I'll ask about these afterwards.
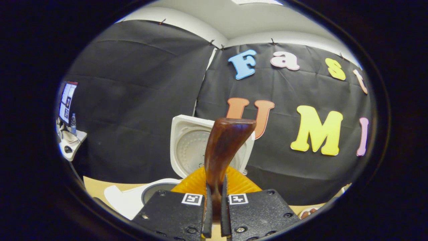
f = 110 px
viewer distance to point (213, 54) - 863 millimetres.
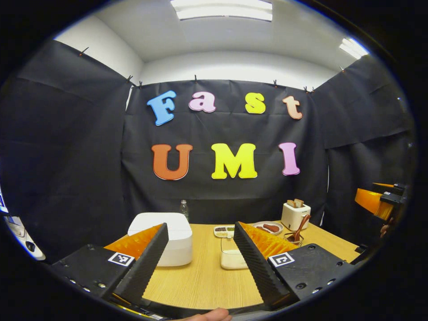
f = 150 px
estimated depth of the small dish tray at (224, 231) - 732 millimetres.
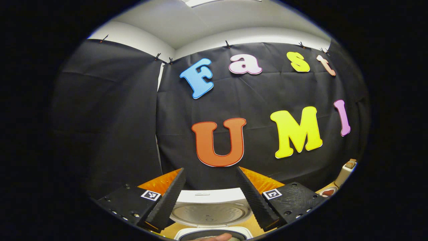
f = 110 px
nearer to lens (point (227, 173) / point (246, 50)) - Point (227, 173).
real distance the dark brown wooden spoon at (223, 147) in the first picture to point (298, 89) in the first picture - 734 millimetres.
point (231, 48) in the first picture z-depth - 796 millimetres.
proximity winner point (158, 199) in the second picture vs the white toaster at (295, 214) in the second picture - The white toaster at (295, 214) in the second picture.
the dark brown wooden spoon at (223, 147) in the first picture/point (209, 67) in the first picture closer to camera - The dark brown wooden spoon at (223, 147) in the first picture.
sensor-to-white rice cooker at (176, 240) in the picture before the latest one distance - 362 millimetres.
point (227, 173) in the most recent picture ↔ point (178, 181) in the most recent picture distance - 482 millimetres.
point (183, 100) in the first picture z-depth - 787 millimetres.
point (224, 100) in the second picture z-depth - 1110 millimetres.
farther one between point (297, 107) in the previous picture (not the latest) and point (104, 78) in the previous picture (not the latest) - Point (297, 107) in the previous picture (not the latest).
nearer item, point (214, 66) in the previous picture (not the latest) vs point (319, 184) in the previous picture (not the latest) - Point (319, 184) in the previous picture (not the latest).
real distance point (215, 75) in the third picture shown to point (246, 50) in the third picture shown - 376 millimetres.
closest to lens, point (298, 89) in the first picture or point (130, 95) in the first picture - Point (298, 89) in the first picture.
